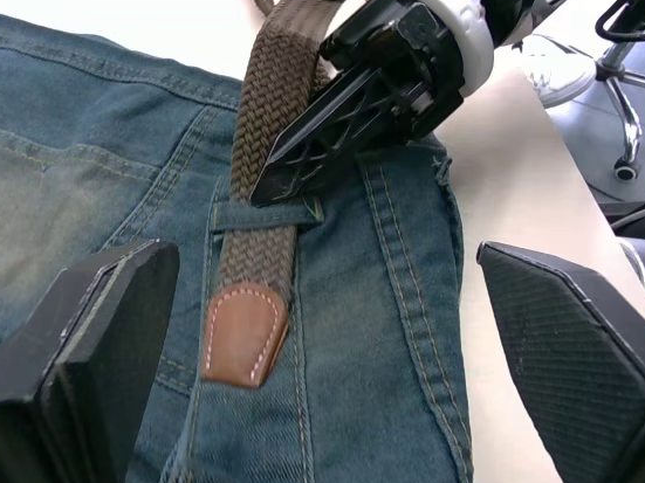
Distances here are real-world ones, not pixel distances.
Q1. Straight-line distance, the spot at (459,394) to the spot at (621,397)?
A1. 13.0 centimeters.

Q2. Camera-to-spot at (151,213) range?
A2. 22.5 centimeters.

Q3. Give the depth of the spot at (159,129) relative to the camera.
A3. 25.4 centimeters.

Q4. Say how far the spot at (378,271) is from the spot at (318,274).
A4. 2.8 centimeters.

